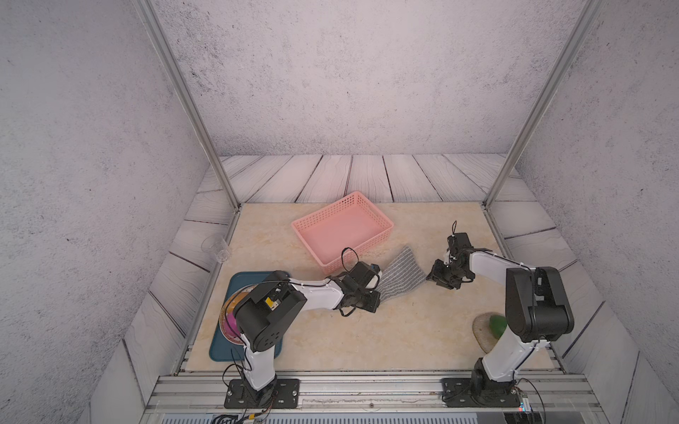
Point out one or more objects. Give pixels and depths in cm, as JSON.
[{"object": "grey striped square dishcloth", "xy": [402, 272], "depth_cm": 93.0}, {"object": "green fruit", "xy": [497, 323], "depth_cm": 86.8}, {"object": "pink plastic basket", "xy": [352, 222], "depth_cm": 113.8}, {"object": "front aluminium rail", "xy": [543, 393], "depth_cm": 75.7}, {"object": "teal tray mat", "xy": [278, 345], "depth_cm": 82.7}, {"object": "patterned plate", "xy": [228, 325], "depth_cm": 51.2}]
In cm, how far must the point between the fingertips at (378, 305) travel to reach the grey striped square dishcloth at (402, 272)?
14.1
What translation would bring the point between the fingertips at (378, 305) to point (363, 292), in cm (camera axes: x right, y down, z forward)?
-6.0, -7.3, -10.9
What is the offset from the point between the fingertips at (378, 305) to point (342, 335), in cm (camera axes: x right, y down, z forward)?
-12.2, 7.9, -5.9
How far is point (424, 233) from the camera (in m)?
1.135
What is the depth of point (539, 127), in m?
0.943
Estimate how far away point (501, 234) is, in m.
1.178
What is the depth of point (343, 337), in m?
0.849
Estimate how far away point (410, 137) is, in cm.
102.3
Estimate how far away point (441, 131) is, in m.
1.004
